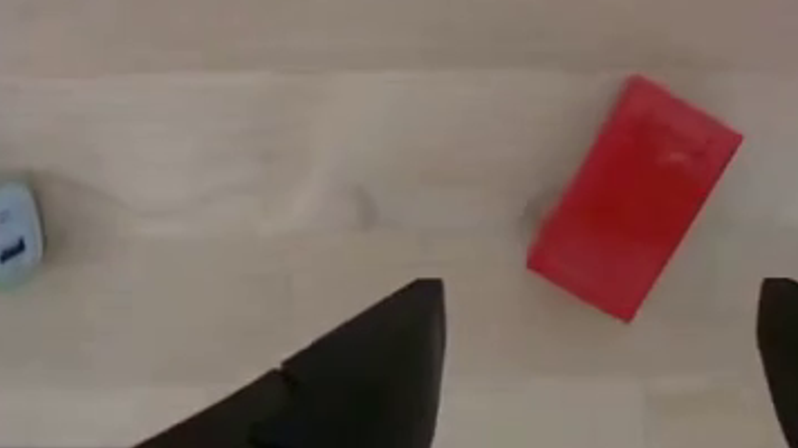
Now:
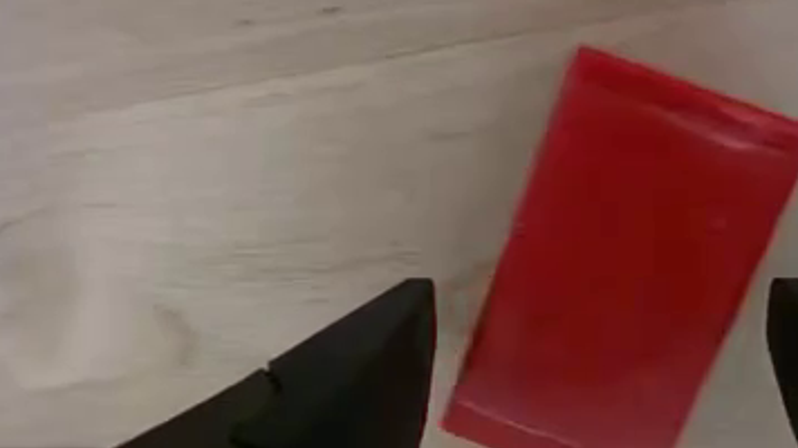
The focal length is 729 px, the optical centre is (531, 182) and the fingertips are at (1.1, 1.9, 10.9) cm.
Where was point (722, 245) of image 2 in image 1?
[688, 189]
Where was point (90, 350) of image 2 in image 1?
[307, 212]
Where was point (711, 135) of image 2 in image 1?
[693, 131]
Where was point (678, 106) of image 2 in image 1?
[680, 107]
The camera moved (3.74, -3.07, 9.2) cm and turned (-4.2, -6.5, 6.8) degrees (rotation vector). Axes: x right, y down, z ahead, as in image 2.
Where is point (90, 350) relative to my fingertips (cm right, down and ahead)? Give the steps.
Match in image 1: (307, 212)
Lens distortion: small
With the camera's turn undone = (307, 212) rotated by (4.2, 6.5, -6.8) degrees = (397, 179)
Disparity in x = 397 - 90 = 307 px
Pixels from centre = 397 - 531 = -134 px
Depth = (focal length * move right - pixels from centre * move ahead) / disparity = (729 * 3.74 - (-134) * 9.2) / 307 = (2726.46 - (-1232.8)) / 307 = 3959.26 / 307 = 12.9 cm
Right of the camera = (x - centre x) * depth / focal length = (90 - 531) * 12.9 / 729 = -7.8 cm
Down from the camera = (y - centre y) * depth / focal length = (350 - 182) * 12.9 / 729 = 3.0 cm
From the fingertips = (right, down, depth) - fingertips = (-7.8, 3.0, 12.9) - (1.1, 1.9, 10.9) = (-8.9, 1.1, 2.0) cm
Between the fingers? no
